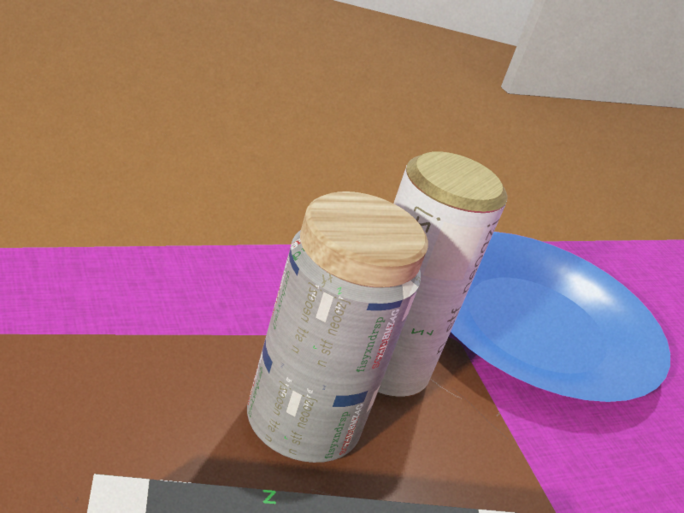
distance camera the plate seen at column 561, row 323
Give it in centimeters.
57.4

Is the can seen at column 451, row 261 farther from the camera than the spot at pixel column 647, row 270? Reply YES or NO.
NO

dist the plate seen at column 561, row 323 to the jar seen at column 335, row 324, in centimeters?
25.9

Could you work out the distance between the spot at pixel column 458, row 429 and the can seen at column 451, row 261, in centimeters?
10.7

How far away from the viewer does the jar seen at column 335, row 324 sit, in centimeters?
36.5

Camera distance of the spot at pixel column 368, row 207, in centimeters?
38.3

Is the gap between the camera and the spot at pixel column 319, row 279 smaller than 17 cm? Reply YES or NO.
NO

